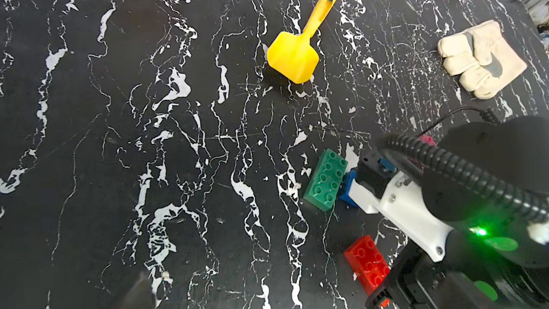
Robot, how far forward along the tool axis is the green brick at [325, 179] from your fingertips (inches)? Round it.
=> approx. 9 inches
The gripper must shift which way to line up with the green brick at [325, 179], left or right?
=> right
